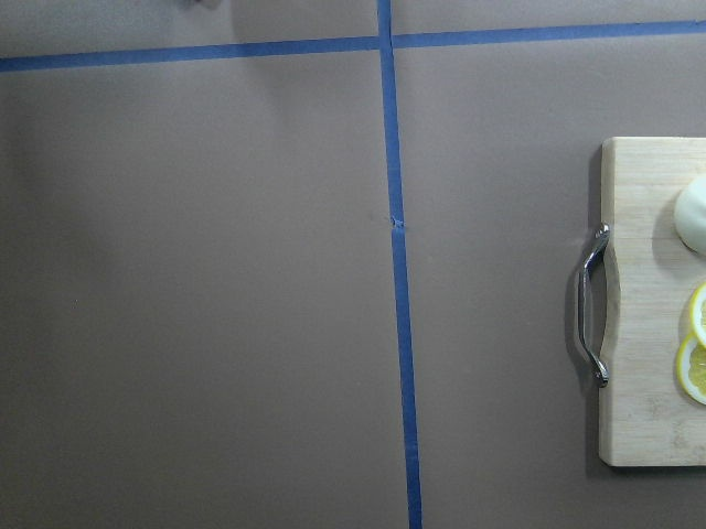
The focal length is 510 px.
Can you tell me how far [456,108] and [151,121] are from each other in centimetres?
22.4

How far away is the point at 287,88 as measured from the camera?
37.7cm

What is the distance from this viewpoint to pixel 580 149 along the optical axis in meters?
0.380

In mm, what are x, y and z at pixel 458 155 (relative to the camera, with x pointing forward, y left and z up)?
(380, -77, 83)

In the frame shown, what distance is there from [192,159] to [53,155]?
102 millimetres

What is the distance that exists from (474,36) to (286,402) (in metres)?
0.305

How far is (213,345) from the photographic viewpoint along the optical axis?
1.250 ft

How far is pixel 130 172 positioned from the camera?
378mm

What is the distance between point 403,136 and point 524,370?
197 mm

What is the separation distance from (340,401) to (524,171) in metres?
0.219

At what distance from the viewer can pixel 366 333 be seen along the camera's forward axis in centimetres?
38.2

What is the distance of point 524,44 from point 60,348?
1.347 ft

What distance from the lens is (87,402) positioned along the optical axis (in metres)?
0.381

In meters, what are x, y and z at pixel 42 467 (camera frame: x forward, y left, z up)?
(0.382, 0.232, -0.150)

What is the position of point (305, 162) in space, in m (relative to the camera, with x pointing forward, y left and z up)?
(0.379, 0.036, 0.078)

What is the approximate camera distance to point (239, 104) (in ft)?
1.238

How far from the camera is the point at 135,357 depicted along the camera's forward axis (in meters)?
0.381

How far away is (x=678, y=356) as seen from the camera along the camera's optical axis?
0.365 meters
